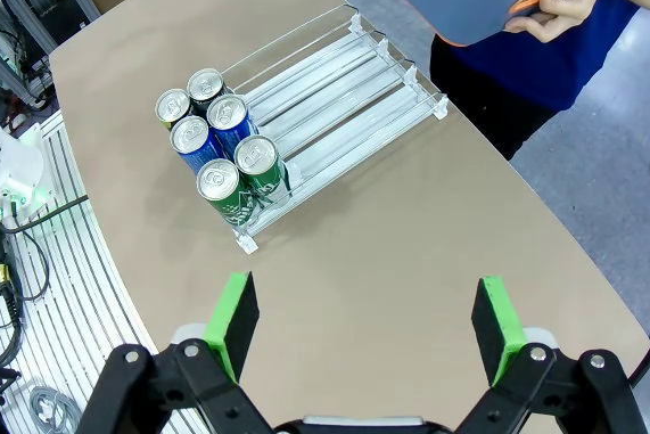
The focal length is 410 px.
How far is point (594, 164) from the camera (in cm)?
157.9
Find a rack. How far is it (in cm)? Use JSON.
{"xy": [329, 91], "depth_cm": 66.1}
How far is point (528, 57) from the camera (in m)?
0.65
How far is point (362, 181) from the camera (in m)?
0.60
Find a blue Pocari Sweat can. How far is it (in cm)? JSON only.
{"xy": [228, 115], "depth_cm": 48.8}
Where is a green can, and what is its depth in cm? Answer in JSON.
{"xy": [220, 183], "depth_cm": 45.2}
